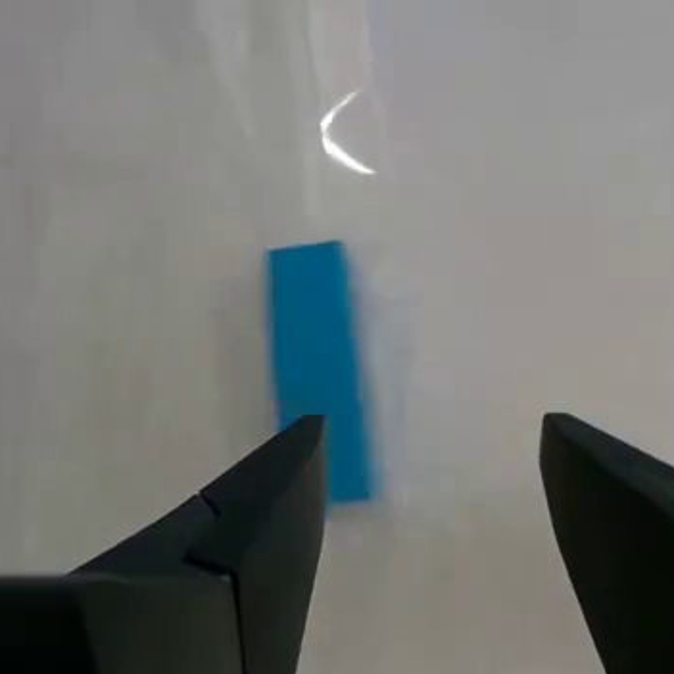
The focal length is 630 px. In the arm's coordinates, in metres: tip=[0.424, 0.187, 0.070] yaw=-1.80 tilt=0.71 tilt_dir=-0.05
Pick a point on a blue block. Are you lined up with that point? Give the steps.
Blue block: at (313, 346)
Spot straight below the gripper: (465, 490)
Error right in the image ≈ -0.038 m
Error up in the image ≈ 0.034 m
Image right, in the arm's axes = (cos(yaw), sin(yaw)) = (cos(-1.80), sin(-1.80)) = (-0.227, -0.974)
Image up, in the arm's axes = (-sin(yaw), cos(yaw)) = (0.974, -0.227)
Move = error right · image right + error up · image up = -0.038 · (-0.227, -0.974) + 0.034 · (0.974, -0.227) = (0.042, 0.029) m
New position = tip + move = (0.424, 0.187) + (0.042, 0.029) = (0.466, 0.216) m
Length of the move = √(0.042² + 0.029²) = 0.051 m
Lined up (within 0.02 m)? 0.051 ≥ 0.02, so no
